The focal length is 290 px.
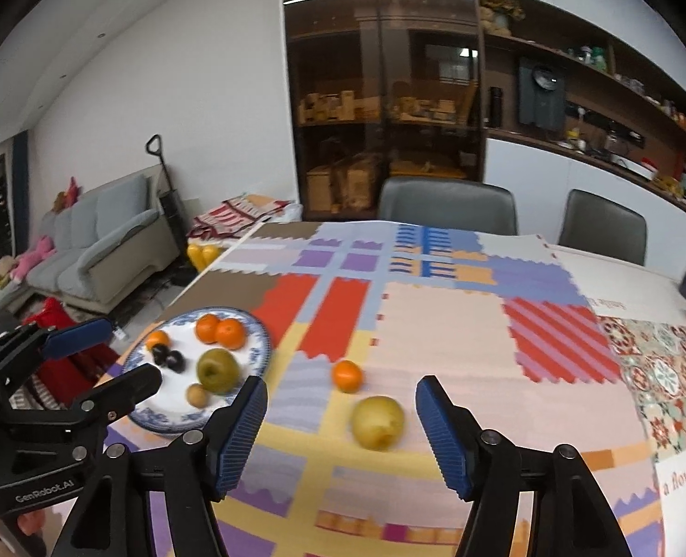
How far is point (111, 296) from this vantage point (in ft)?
4.704

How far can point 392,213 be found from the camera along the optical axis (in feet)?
2.350

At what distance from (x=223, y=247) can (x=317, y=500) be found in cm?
126.4

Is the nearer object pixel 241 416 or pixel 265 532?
pixel 241 416

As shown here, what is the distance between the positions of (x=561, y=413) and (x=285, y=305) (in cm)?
40.3

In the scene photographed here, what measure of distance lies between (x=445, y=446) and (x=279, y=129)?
5.700 ft

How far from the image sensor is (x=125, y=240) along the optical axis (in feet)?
4.864

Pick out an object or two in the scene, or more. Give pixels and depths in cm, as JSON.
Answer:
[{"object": "green apple", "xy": [217, 370], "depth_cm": 26.4}, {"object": "small brown fruit", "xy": [197, 395], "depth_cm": 25.6}, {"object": "blue-and-white plate", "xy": [256, 357], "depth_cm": 31.8}, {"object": "patchwork tablecloth", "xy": [453, 346], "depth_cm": 33.2}, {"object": "lone mandarin", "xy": [347, 376], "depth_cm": 27.5}, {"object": "yellow pear", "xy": [378, 422], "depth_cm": 20.9}]

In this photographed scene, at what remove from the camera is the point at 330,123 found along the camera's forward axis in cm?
117.9

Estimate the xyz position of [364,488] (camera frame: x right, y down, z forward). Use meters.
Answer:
(0.019, 0.176, 0.194)

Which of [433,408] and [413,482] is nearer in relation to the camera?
[433,408]

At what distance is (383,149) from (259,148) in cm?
81.6

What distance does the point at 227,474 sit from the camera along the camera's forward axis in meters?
0.062

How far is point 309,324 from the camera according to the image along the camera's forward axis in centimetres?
38.5

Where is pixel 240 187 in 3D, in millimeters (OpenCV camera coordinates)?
(-665, -609, 1736)

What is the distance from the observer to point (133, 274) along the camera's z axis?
161.0cm

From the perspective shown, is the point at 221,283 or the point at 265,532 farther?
the point at 221,283

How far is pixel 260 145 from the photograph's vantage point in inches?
61.31
